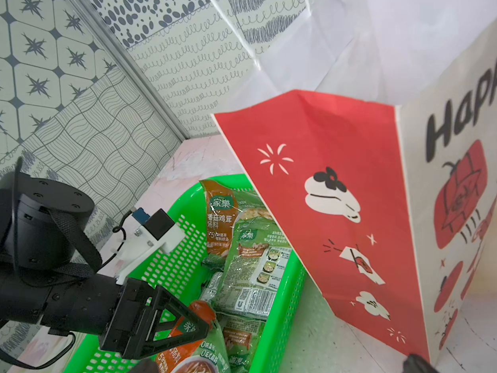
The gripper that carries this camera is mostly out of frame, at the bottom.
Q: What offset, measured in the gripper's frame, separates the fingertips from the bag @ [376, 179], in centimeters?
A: 4.3 centimetres to the right; 4.9 centimetres up; 4.9 centimetres forward.
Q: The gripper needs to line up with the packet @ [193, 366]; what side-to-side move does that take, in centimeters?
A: 9.9 centimetres to the left.
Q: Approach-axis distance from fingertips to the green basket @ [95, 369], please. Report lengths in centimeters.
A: ~16.0 centimetres.
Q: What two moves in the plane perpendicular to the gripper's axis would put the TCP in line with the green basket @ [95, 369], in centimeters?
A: 23.4 centimetres to the left; 22.7 centimetres down.
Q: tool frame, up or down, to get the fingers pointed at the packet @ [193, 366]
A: Down.
